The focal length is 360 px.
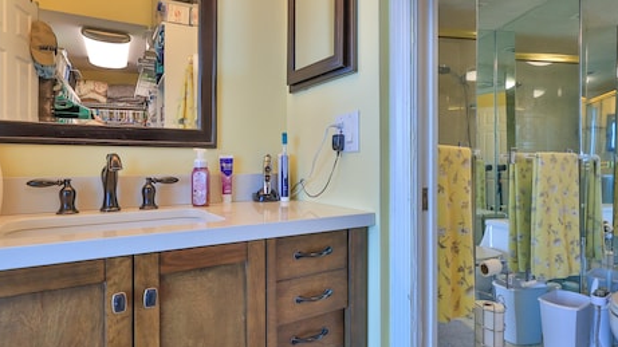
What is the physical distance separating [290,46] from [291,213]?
76 centimetres

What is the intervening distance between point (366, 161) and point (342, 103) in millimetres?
243

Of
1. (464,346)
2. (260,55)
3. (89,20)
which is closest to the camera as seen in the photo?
(89,20)

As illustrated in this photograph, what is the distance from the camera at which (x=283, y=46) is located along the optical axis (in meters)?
1.57

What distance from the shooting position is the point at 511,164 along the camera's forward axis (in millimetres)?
2293

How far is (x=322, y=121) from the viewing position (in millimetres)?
1364

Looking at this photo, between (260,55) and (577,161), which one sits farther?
(577,161)

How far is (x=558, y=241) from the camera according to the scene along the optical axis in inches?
81.9

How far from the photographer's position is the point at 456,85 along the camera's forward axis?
1729 mm

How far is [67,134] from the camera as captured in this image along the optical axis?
1245mm

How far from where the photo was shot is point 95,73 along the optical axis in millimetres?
1294

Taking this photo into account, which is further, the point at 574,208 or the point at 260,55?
the point at 574,208

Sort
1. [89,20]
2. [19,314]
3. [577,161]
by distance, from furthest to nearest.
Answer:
[577,161]
[89,20]
[19,314]

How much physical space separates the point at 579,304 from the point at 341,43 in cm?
194

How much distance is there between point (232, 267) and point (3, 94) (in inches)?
37.1

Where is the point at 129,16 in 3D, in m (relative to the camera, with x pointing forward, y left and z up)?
(1.34, 0.66, 0.58)

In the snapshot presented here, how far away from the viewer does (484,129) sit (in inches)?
94.5

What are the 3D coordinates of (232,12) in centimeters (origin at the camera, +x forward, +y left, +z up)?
(147, 31, 66)

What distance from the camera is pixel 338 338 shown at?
3.75 feet

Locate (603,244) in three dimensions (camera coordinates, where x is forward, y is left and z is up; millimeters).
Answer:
(2285, -1925, -461)

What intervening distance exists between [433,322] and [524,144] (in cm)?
179

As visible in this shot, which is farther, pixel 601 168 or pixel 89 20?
pixel 601 168

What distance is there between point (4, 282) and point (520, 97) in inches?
108
